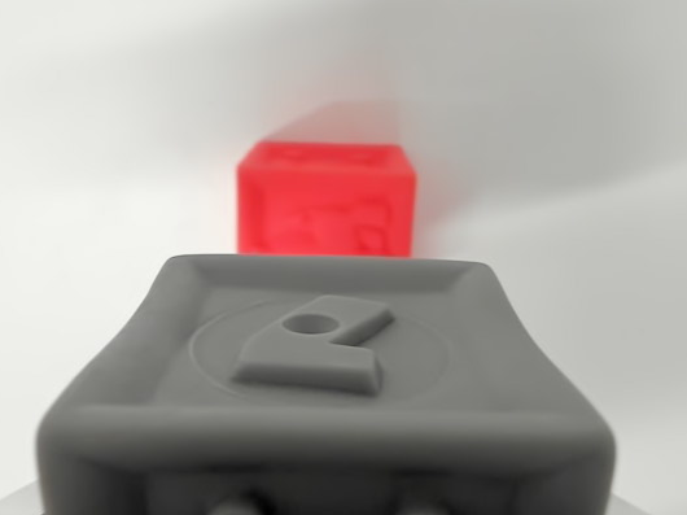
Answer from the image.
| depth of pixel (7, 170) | 9.7 inches |
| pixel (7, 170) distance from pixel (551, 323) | 8.6 inches |
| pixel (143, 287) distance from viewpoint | 10.2 inches |
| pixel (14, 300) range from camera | 10.3 inches |
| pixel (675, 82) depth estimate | 9.4 inches |
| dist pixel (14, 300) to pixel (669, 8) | 10.5 inches |
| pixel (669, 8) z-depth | 9.1 inches |
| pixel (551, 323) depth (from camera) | 10.4 inches |
